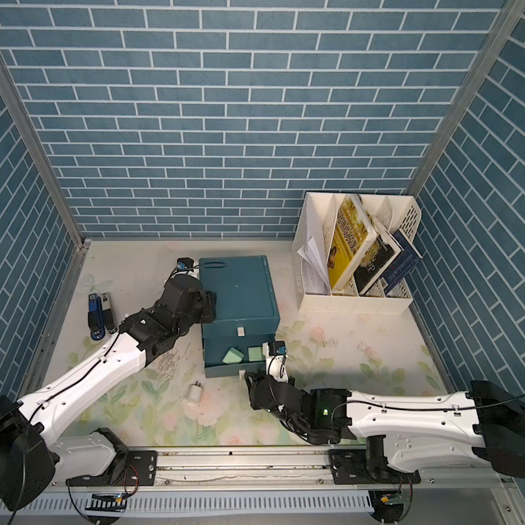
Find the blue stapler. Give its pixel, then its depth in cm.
(98, 332), 96.5 cm
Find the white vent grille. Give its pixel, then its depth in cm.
(82, 500), 71.6 cm
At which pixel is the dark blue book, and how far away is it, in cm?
(408, 256), 97.6 cm
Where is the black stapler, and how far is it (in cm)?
(106, 305), 101.5 cm
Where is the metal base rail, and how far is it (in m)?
(174, 468), 0.767 m
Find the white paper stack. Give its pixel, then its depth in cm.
(315, 270), 87.6 cm
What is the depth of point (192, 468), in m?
0.767
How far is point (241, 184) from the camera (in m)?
1.084
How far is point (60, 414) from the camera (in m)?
0.427
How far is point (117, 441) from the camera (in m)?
0.677
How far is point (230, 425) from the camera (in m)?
0.818
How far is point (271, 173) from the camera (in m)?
1.050
